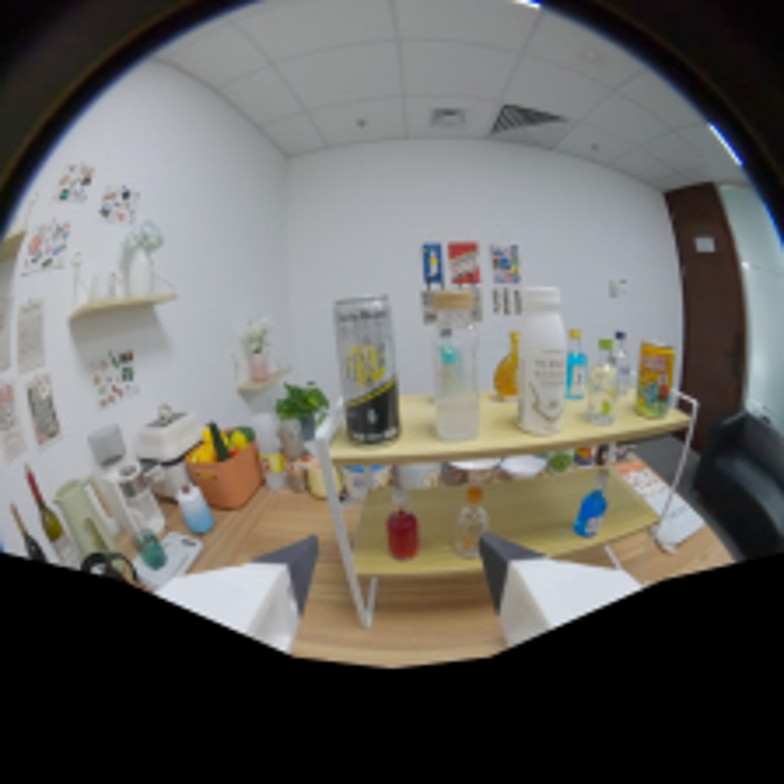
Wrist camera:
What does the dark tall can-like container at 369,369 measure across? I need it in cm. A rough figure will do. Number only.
5
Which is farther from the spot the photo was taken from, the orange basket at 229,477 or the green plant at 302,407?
green plant
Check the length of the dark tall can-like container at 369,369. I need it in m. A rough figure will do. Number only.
0.14
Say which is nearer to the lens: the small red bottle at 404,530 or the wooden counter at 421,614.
small red bottle
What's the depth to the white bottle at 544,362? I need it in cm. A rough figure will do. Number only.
27
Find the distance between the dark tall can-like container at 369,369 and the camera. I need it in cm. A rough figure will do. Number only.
28
